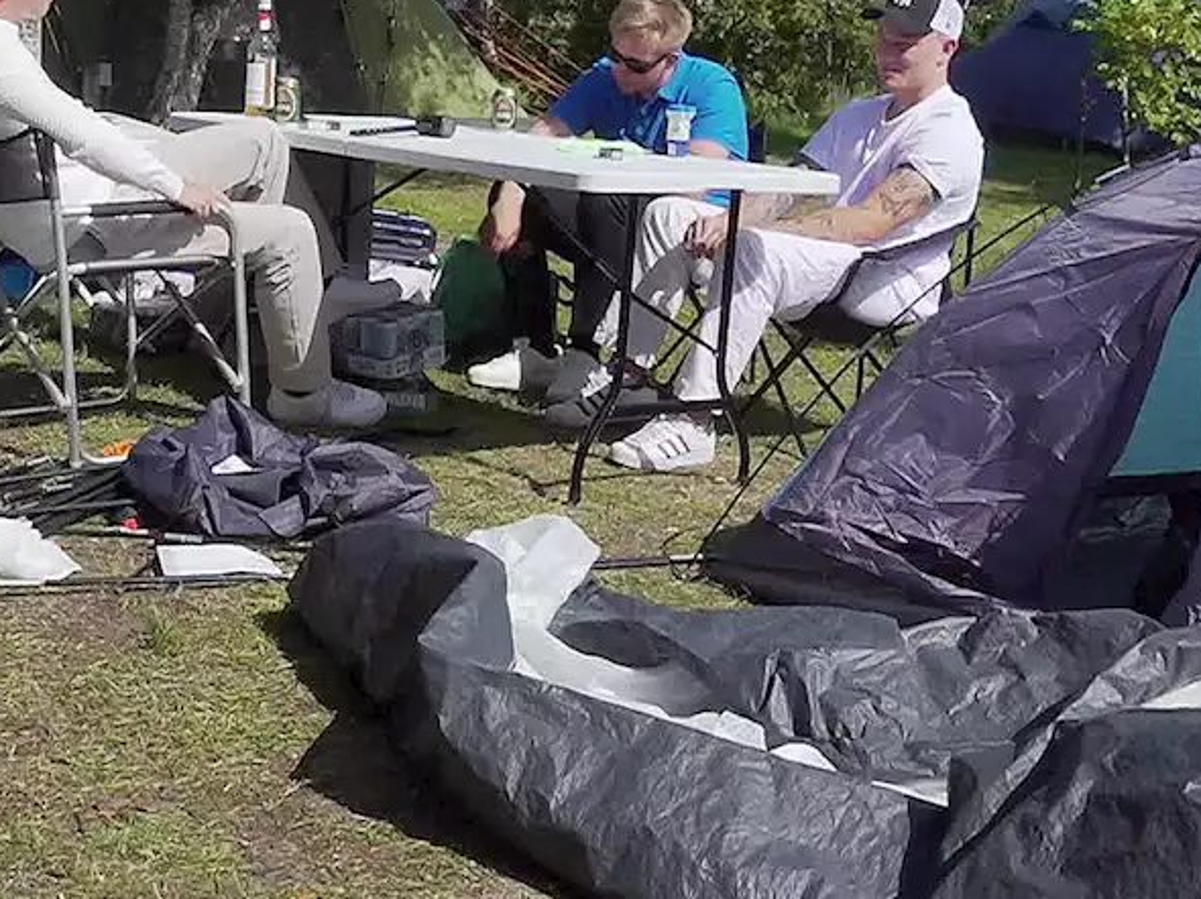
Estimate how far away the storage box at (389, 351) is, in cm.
544.1
